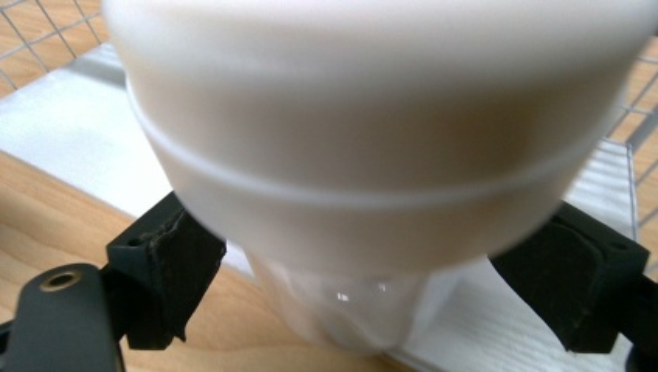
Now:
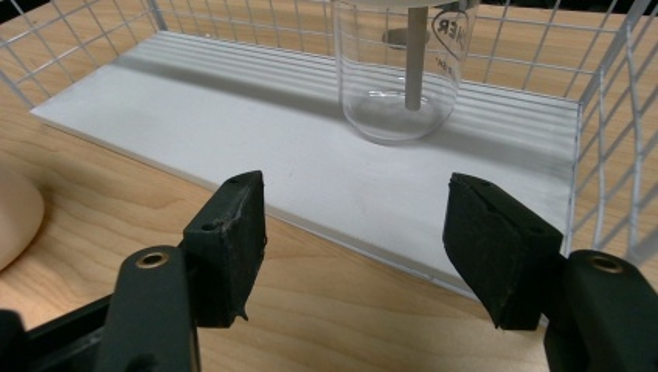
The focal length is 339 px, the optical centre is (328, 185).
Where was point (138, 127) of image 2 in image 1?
[90, 154]
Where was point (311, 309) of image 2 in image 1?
out of view
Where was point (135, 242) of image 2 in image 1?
hidden
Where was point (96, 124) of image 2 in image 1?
[37, 147]
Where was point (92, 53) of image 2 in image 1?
[46, 51]
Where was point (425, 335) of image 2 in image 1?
out of view
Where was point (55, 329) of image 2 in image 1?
on the gripper
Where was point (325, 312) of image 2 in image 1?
out of view
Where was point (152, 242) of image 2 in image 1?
hidden
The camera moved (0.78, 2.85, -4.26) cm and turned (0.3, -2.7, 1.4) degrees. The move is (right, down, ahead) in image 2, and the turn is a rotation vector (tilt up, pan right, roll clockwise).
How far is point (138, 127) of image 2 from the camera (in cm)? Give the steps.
Match in image 1: (90, 154)
Lens distortion: small
With the camera's turn undone = (90, 154) rotated by (-0.3, 2.7, -1.4) degrees = (113, 162)
Shift in y = 162 - 127 = 35 px
Pixels from centre = 162 - 185 = -23 px
Depth = (focal length × move down - pixels from centre × move ahead) / shift = (339 × 2.85 - (-23) × (-4.26)) / 35 = (966.15 - 97.98) / 35 = 868.17 / 35 = 24.8 cm
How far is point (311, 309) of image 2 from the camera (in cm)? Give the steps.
Match in image 1: out of view, so can't triangulate
Estimated depth ≈ 16.3 cm
